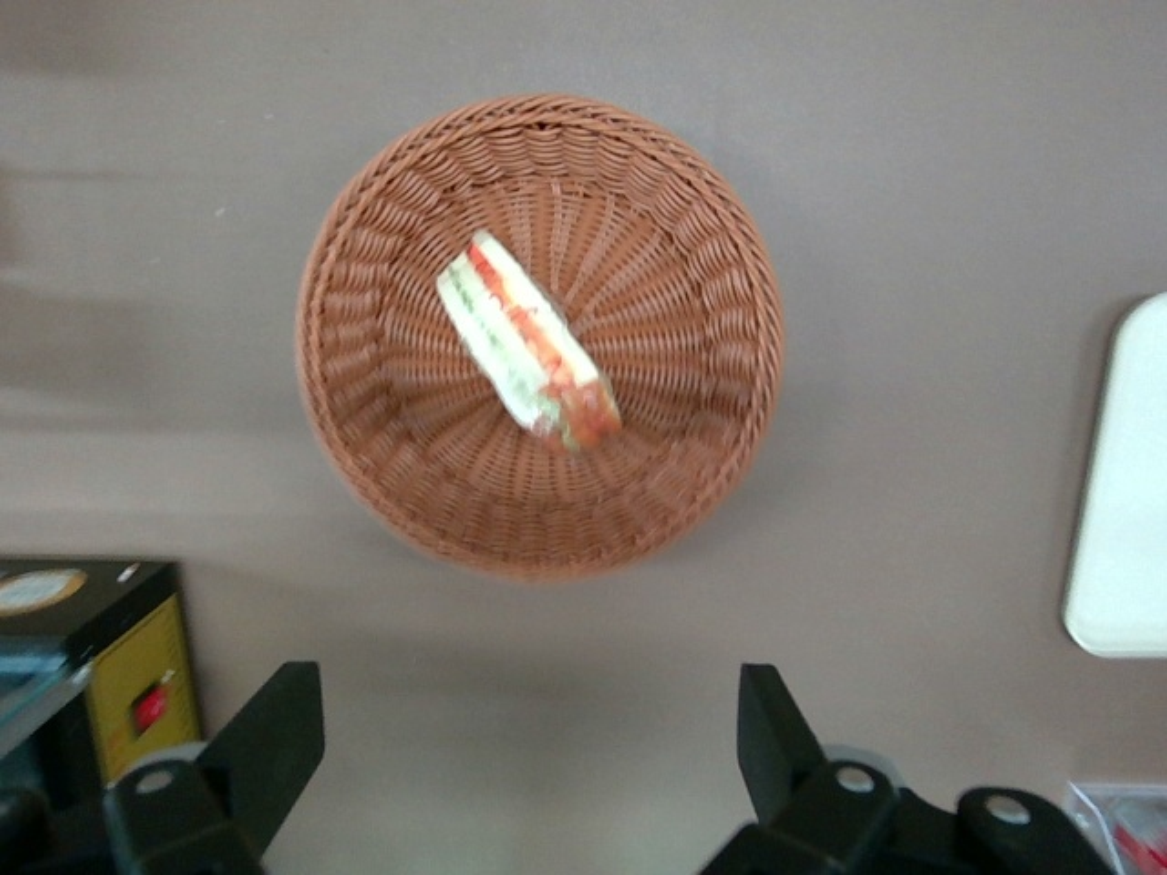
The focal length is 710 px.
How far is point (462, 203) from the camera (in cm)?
44.8
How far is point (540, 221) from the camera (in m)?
0.450
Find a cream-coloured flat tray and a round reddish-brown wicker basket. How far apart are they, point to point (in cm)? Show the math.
Cream-coloured flat tray: pixel (1120, 485), depth ≈ 49.9 cm
Round reddish-brown wicker basket: pixel (666, 338), depth ≈ 46.4 cm
Gap across the image ≈ 34.1 cm
Depth gap = 49.9 − 46.4 = 3.5 cm
Distance = √(gap across the image² + depth gap²) = √(34.1² + 3.5²) = 34.3 cm
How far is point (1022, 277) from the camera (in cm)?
46.5
